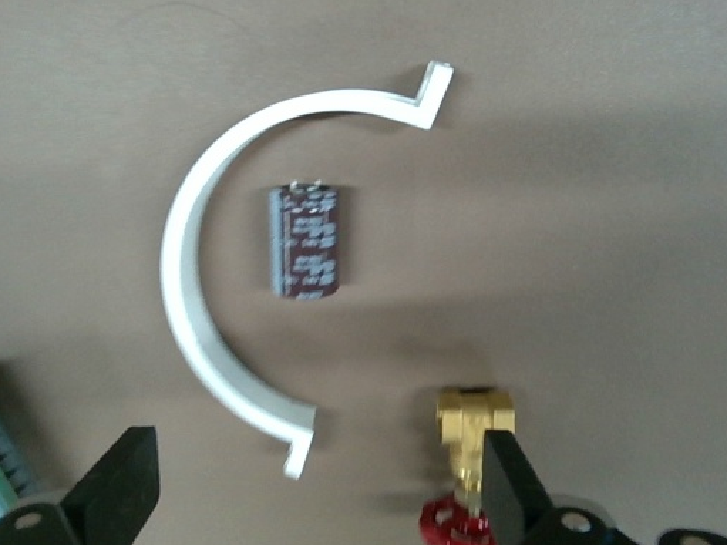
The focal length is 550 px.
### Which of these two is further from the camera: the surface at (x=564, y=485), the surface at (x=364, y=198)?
surface at (x=564, y=485)

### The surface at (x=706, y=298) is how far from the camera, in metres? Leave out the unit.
0.264

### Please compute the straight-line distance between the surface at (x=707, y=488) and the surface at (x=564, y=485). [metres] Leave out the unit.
0.075

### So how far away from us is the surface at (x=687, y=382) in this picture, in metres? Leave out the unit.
0.276

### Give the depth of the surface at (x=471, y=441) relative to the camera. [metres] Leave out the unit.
0.257

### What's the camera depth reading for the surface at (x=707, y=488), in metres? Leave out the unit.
0.294

